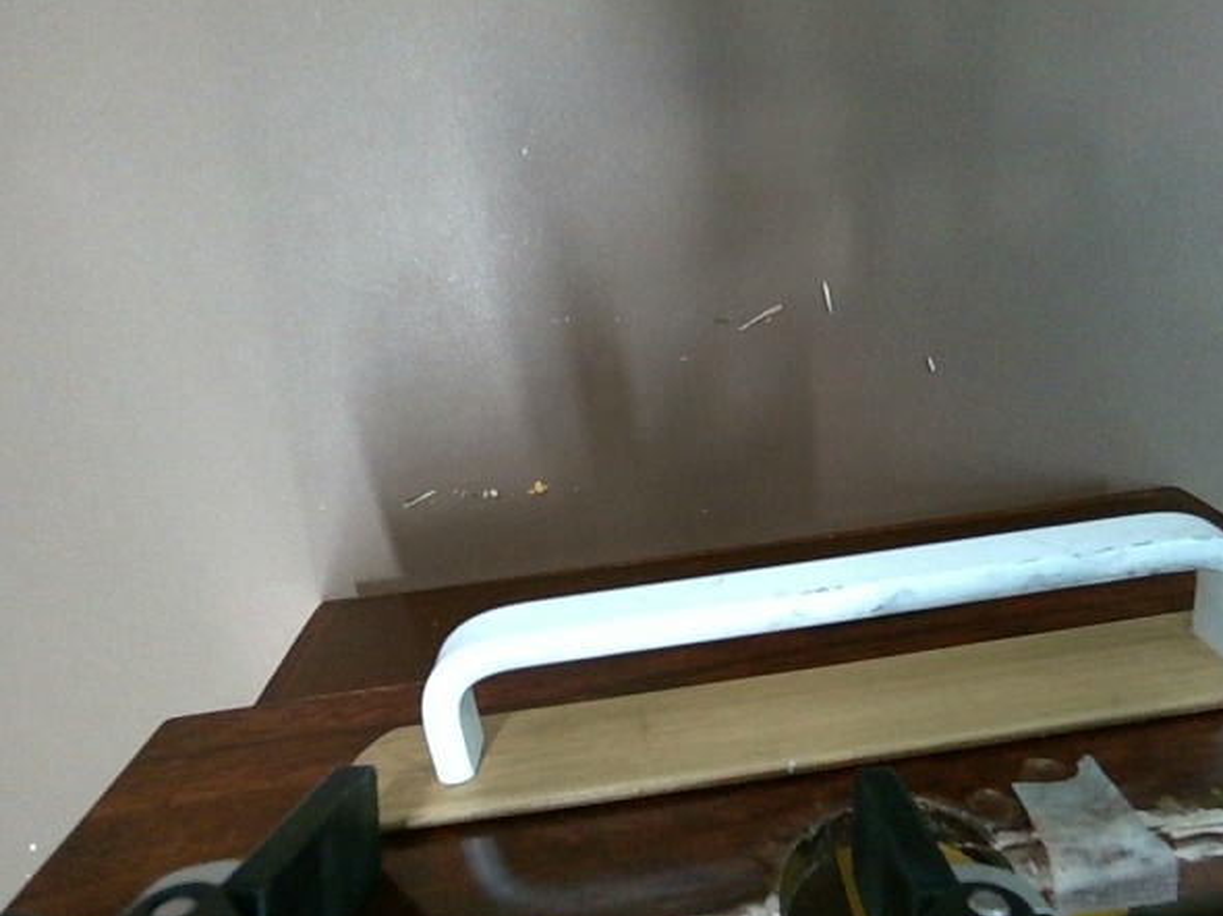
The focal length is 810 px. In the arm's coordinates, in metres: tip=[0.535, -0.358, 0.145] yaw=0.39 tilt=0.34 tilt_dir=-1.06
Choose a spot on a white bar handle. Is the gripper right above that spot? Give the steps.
White bar handle: at (830, 602)
Going straight down, the gripper lands at: (619, 789)
Offset right in the image ≈ 0.044 m
Offset up in the image ≈ 0.036 m
Image right, in the arm's axes = (cos(yaw), sin(yaw)) = (cos(0.39), sin(0.39)) = (0.925, 0.380)
Image up, in the arm's axes = (-sin(yaw), cos(yaw)) = (-0.380, 0.925)
Move = offset right × image right + offset up × image up = 0.044 × (0.925, 0.380) + 0.036 × (-0.380, 0.925) = (0.027, 0.050) m
Target = tip + move = (0.535, -0.358) + (0.027, 0.050) = (0.562, -0.308) m
Length of the move = √(0.027² + 0.050²) = 0.057 m
Lined up (within 0.02 m)? 0.057 ≥ 0.02, so no
